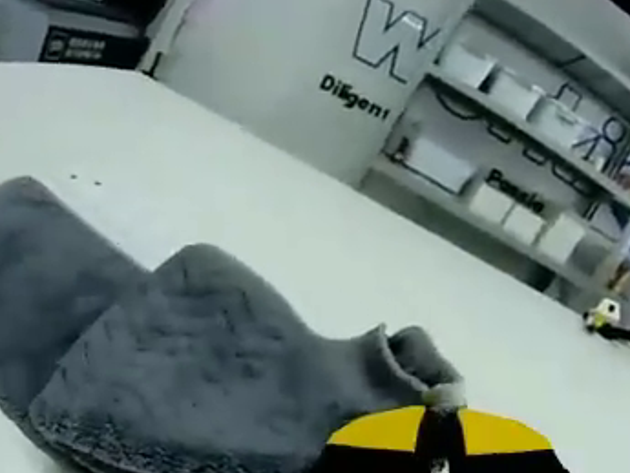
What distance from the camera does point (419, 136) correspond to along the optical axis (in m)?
2.10

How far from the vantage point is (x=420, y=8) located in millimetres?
2149

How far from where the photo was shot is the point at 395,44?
226.0cm

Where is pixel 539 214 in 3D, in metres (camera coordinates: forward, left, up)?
(2.284, -1.502, 0.151)

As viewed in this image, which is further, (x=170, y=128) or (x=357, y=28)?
(x=357, y=28)

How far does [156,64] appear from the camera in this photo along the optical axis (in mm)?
2256

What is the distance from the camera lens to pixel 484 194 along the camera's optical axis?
2.05 metres

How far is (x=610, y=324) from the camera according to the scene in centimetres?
73.9

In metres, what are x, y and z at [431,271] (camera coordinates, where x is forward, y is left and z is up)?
(0.650, -0.203, -0.062)

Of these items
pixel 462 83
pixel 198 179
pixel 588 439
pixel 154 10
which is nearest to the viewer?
pixel 588 439

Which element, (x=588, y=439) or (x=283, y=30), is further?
(x=283, y=30)

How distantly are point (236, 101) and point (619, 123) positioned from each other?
8.924 ft

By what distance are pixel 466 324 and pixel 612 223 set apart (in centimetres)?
251.0

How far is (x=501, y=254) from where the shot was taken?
2.41 m

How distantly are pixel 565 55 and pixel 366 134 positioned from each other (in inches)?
54.06

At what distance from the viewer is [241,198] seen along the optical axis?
1.814ft

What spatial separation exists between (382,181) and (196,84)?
4.824 ft

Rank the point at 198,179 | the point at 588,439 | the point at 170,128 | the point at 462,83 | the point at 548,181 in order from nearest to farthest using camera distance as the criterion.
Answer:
1. the point at 588,439
2. the point at 198,179
3. the point at 170,128
4. the point at 462,83
5. the point at 548,181

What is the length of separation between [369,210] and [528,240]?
1722 millimetres

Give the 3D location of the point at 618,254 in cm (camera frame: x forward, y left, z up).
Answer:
(167.3, -167.4, -11.2)

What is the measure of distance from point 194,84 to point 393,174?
155.8 cm

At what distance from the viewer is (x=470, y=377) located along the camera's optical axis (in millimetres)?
382

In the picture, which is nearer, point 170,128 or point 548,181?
point 170,128
